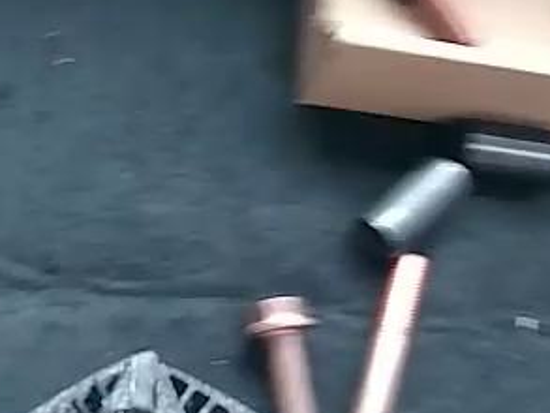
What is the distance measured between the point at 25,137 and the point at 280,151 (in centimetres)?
7.7

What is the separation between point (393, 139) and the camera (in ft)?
0.917

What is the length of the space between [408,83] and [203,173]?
0.218 feet

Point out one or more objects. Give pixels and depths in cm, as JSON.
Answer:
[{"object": "bolts", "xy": [288, 365], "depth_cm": 23.0}]

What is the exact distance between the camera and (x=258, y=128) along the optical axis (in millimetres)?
268

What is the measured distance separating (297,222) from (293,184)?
12 millimetres

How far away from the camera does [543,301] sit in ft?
0.885

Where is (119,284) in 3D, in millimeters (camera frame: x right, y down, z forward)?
(-44, 22, 237)

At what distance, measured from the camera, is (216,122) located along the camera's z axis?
0.870ft

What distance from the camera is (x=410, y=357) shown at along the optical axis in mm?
251

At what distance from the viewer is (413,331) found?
0.255 meters

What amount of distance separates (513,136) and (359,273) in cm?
6.6

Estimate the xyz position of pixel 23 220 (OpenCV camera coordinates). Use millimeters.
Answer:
(-71, 4, 237)

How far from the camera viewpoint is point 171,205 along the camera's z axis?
0.251 m

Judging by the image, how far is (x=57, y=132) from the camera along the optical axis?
25.0cm
